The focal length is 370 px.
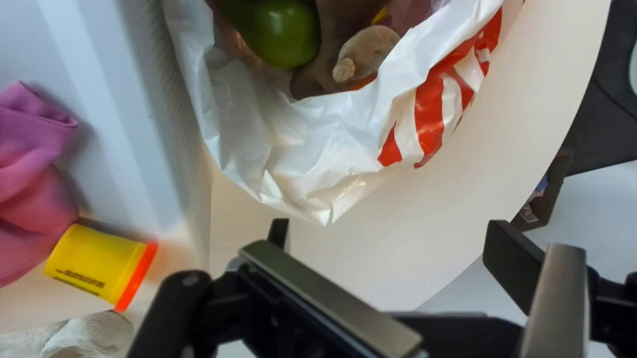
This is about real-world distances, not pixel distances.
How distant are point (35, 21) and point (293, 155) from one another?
0.185 m

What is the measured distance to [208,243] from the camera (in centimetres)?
34.1

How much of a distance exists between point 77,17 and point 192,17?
0.219ft

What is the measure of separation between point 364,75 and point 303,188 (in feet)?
0.376

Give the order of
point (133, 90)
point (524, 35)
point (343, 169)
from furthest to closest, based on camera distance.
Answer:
point (524, 35), point (343, 169), point (133, 90)

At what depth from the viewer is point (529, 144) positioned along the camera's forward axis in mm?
545

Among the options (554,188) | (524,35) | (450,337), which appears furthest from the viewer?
(554,188)

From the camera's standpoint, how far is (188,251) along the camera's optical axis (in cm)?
29.8

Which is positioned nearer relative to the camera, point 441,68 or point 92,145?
point 92,145

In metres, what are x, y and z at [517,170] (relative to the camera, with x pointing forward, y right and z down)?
(0.570, 0.308, -0.017)

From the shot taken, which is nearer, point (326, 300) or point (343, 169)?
point (326, 300)

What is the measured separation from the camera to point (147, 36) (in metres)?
0.220

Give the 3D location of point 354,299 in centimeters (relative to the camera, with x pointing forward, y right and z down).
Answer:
(8.9, 0.8, 2.9)

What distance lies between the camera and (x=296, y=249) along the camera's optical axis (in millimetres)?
527

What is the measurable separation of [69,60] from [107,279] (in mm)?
138

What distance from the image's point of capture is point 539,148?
1.816 ft

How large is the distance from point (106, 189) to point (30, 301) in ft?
0.408

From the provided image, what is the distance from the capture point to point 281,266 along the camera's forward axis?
0.108 m

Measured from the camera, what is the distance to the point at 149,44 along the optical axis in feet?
0.736

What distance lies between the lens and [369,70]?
32.0 cm

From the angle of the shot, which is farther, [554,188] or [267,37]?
[554,188]

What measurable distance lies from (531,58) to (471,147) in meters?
0.132

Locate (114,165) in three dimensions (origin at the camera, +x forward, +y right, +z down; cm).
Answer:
(24.4, -13.7, -1.0)
